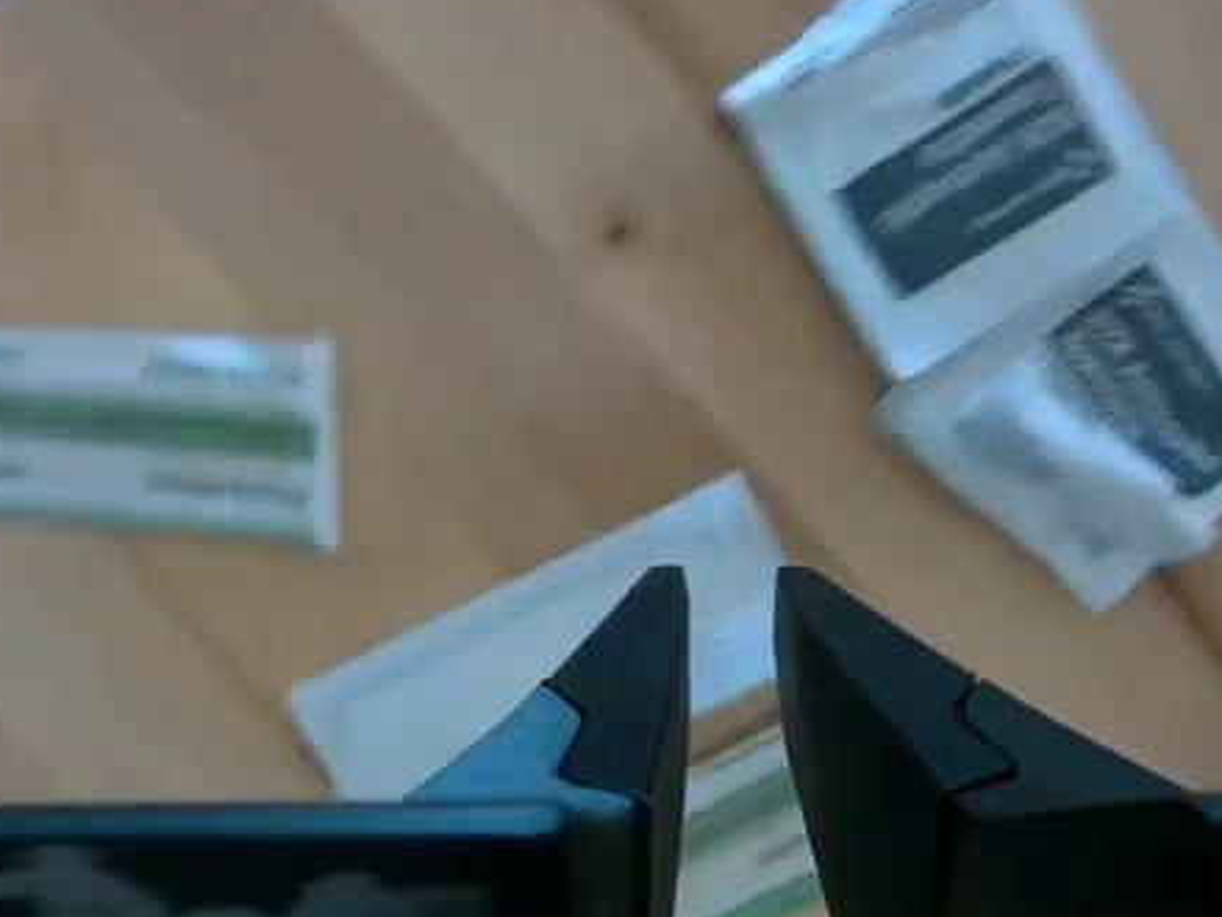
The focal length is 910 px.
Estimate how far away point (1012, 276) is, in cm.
13.9
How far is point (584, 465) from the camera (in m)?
0.15
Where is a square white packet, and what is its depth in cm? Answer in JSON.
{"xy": [962, 159], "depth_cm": 13.8}
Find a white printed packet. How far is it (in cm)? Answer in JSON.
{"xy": [79, 426], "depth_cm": 15.3}
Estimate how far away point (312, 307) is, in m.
0.15
